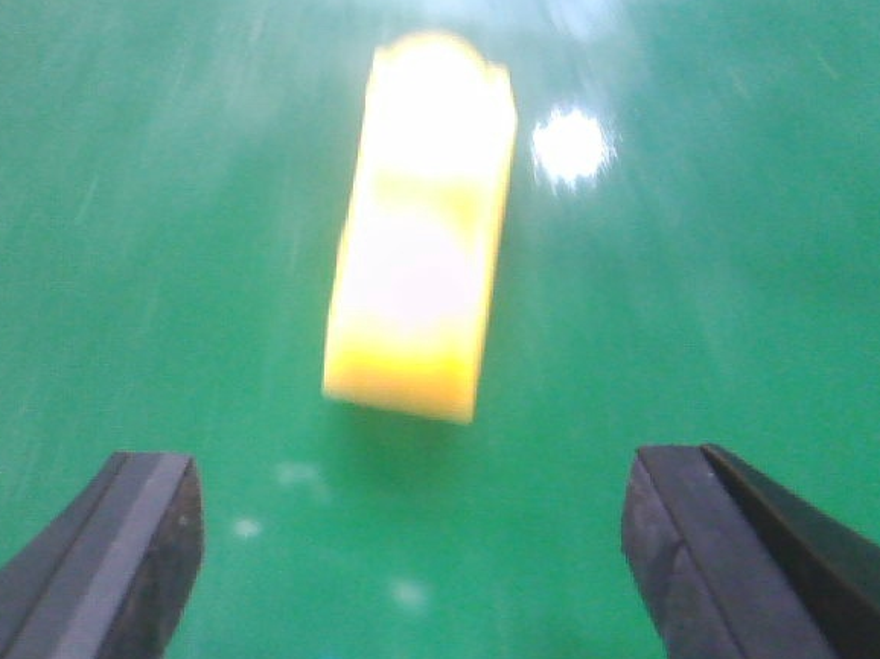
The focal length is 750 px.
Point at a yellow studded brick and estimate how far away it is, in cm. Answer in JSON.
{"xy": [419, 236], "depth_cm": 17.2}
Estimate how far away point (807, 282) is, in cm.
19.9
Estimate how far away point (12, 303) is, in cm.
20.0
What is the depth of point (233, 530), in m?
0.193
